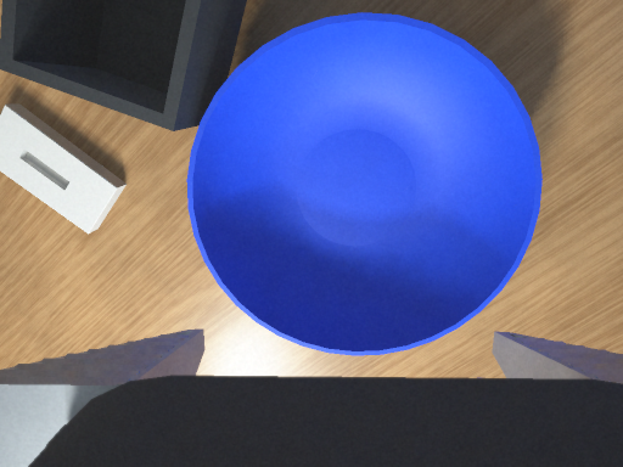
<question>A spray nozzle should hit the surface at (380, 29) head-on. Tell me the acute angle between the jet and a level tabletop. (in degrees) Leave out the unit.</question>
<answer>22</answer>
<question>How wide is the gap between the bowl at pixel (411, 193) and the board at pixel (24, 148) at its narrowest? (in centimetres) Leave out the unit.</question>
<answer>7</answer>
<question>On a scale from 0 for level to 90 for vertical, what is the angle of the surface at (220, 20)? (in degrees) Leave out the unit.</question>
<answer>90</answer>
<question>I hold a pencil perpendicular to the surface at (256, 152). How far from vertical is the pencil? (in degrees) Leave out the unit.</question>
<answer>38</answer>
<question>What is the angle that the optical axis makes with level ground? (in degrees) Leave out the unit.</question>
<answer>70</answer>
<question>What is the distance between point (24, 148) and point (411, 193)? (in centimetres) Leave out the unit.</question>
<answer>24</answer>
